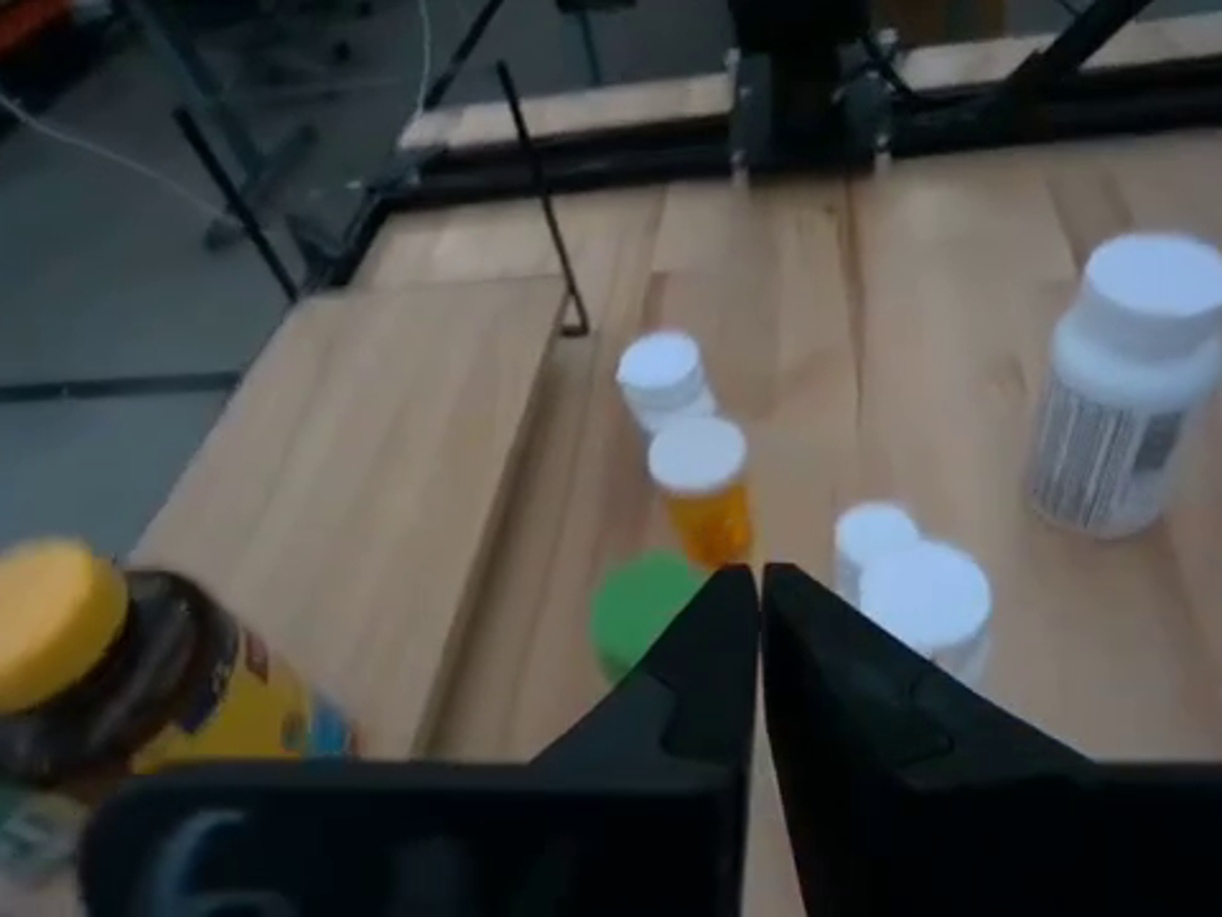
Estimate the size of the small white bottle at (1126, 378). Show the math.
Actual span ≈ 13.7 cm
Edge pixels: (1062, 524), (1189, 237)
Span in the image = sqrt((1189 - 1062)^2 + (524 - 237)^2) = 314 px
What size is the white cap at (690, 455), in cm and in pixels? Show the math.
Actual span ≈ 4.6 cm
Edge pixels: (647, 455), (747, 455)
Span in the image = 747 - 647 = 100 px
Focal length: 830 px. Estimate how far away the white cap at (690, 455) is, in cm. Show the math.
Depth = focal length * actual span / span in the image = 830 * 4.6 / 100 = 38.2 cm
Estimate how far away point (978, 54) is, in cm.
70.5
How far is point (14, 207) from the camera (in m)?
2.81
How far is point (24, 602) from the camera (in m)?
0.22
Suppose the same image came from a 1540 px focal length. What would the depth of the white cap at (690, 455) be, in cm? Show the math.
Depth = focal length * actual span / span in the image = 1540 * 4.6 / 100 = 70.8 cm
